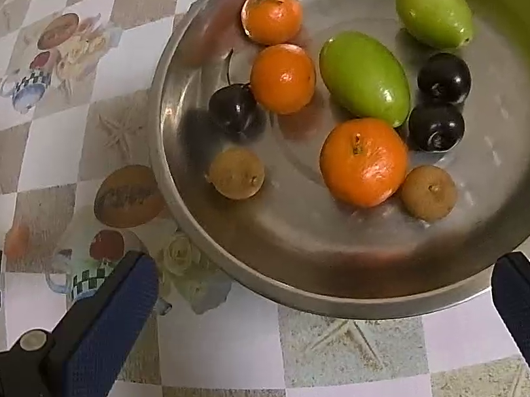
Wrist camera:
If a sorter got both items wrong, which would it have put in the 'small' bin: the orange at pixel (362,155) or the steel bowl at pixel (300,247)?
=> the steel bowl
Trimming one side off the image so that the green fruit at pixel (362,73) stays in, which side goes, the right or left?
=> left
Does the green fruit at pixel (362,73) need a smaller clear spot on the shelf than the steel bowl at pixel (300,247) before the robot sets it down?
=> yes
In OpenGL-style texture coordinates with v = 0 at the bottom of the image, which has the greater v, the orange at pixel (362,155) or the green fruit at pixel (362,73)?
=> the green fruit
